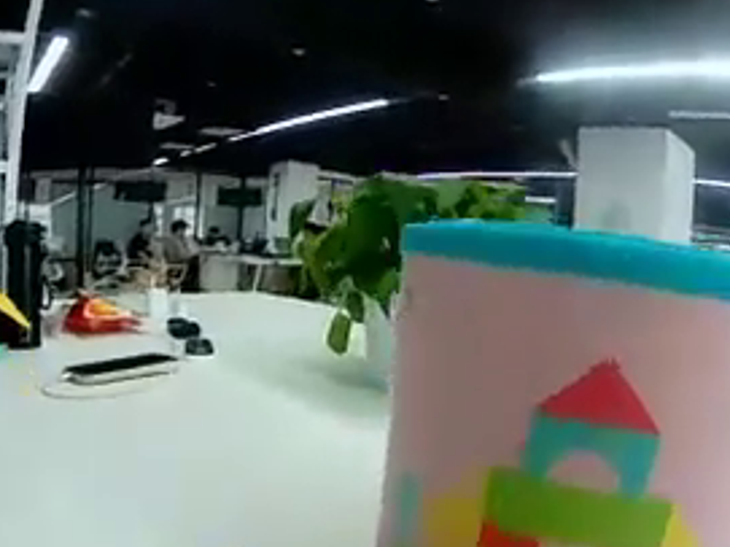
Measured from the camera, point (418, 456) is 0.20 m away.
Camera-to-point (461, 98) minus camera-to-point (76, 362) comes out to 4.51 m.
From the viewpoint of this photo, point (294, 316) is 1.43 m away.
